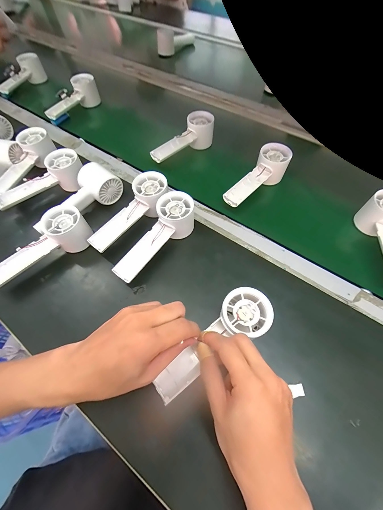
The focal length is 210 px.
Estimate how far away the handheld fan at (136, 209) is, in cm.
35.8
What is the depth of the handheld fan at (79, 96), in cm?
54.3
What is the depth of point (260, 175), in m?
0.37
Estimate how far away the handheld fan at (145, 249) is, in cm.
34.0
